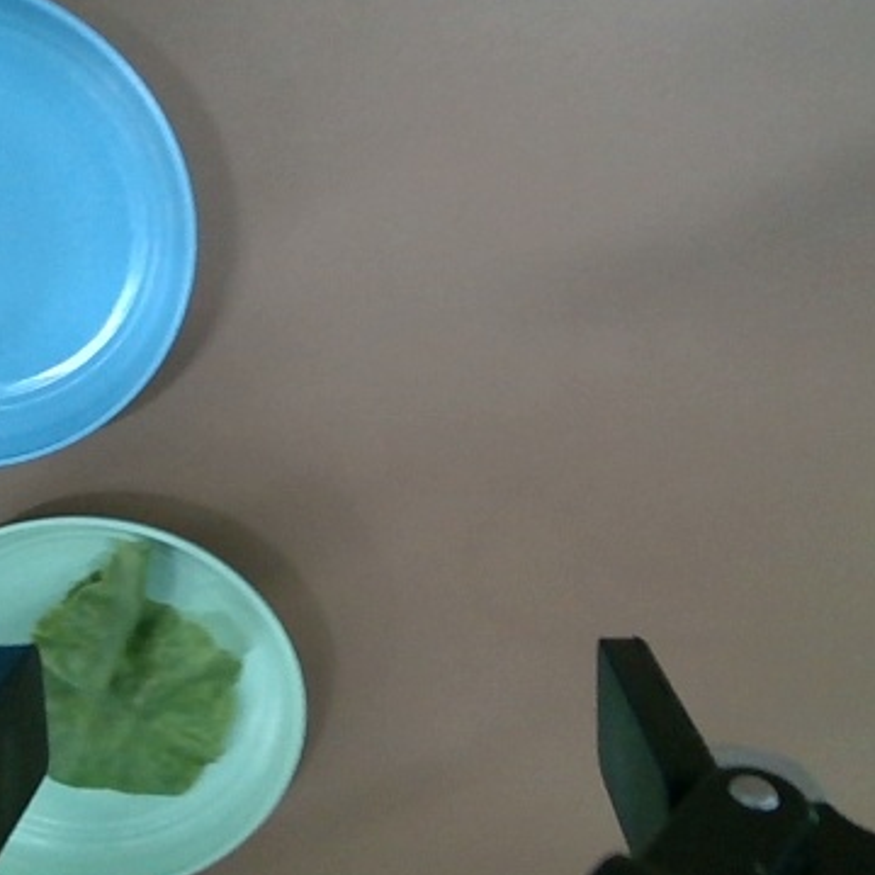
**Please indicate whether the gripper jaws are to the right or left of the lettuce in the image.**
right

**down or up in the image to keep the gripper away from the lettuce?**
up

